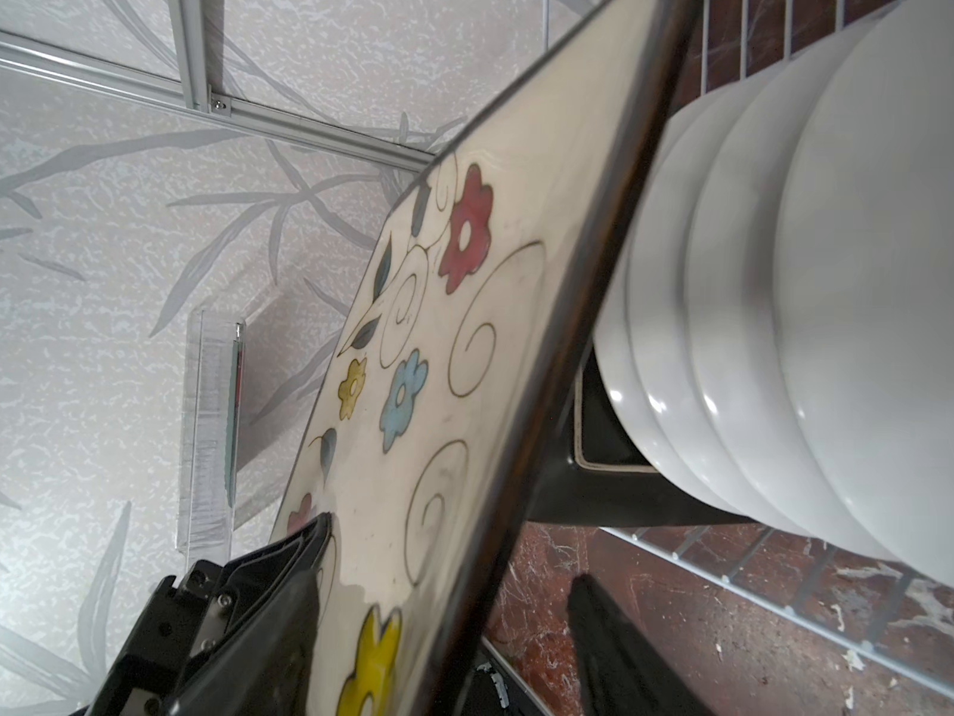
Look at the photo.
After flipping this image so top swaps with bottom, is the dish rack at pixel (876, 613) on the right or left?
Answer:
right
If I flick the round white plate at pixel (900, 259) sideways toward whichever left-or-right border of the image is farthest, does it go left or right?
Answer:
left
